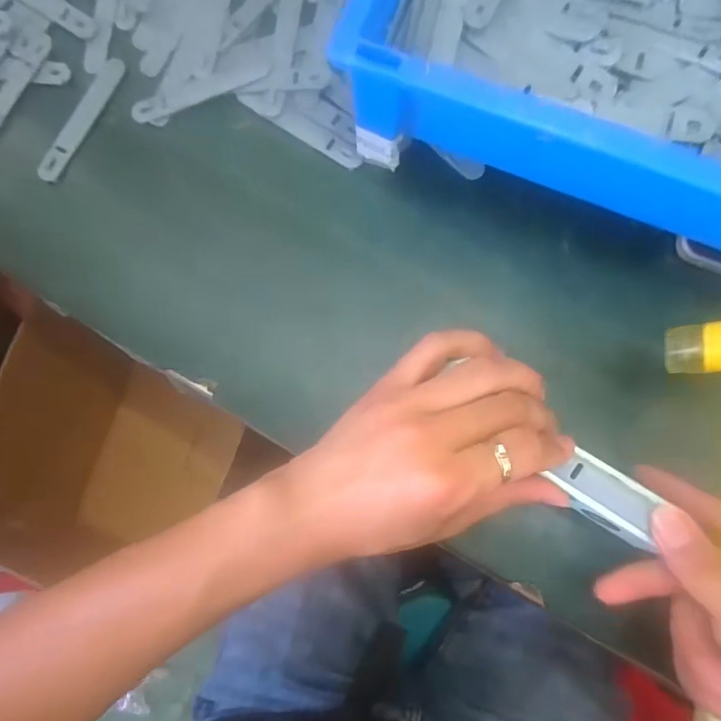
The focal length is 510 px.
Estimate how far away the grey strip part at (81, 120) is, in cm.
33.5
